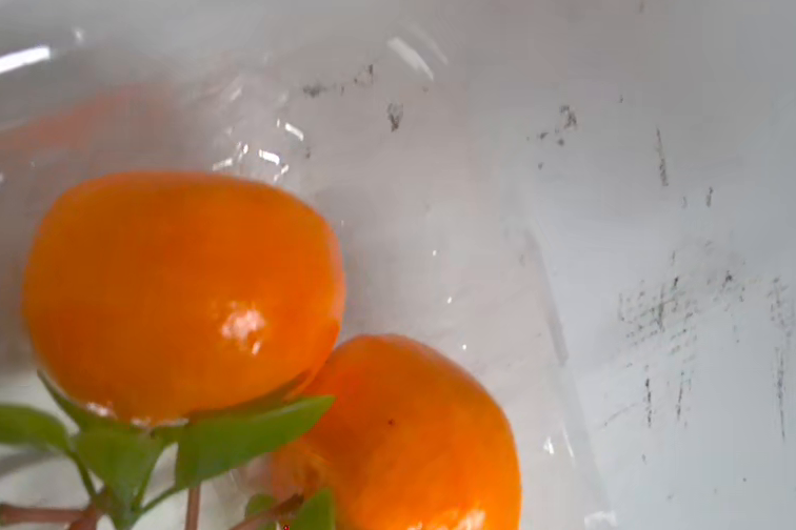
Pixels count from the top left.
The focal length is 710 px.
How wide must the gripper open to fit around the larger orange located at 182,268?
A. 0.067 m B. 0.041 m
B.
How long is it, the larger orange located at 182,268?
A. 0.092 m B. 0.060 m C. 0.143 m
B.
